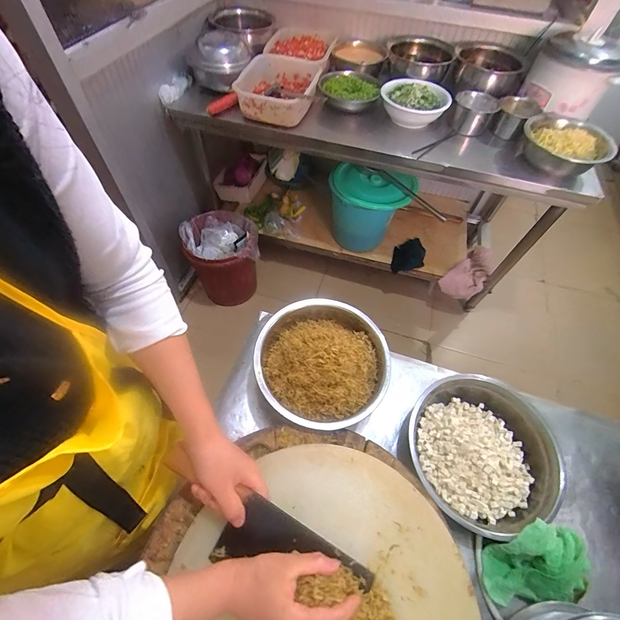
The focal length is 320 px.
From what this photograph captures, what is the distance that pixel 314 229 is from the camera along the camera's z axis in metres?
1.641

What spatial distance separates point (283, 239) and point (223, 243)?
11.96 inches

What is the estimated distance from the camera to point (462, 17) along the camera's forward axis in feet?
3.857

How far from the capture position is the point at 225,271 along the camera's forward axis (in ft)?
4.718

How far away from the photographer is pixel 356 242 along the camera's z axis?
1575mm

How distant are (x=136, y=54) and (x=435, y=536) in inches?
66.09

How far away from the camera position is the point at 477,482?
52.6 centimetres

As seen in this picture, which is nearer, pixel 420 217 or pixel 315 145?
pixel 315 145

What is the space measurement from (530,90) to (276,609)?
1836 millimetres

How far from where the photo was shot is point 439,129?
4.071ft

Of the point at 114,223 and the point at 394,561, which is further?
the point at 394,561

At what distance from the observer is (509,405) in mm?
590

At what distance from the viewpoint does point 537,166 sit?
1.185 meters

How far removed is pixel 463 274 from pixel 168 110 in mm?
1493

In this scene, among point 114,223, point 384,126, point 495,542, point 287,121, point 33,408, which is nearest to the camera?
point 33,408

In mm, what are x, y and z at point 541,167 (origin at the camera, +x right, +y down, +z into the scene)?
(836, -516, 1169)

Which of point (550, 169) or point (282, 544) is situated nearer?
point (282, 544)

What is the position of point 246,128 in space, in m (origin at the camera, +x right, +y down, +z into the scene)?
(-0.230, -0.657, 1.173)

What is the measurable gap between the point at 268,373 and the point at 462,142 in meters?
1.204

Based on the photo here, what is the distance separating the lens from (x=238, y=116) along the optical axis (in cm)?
109.8

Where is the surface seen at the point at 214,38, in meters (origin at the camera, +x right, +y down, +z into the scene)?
(-0.348, -0.985, 1.174)

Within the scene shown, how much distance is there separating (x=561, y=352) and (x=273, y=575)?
2039 millimetres

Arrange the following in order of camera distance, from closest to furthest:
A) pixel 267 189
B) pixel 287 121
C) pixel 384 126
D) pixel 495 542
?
1. pixel 495 542
2. pixel 287 121
3. pixel 384 126
4. pixel 267 189
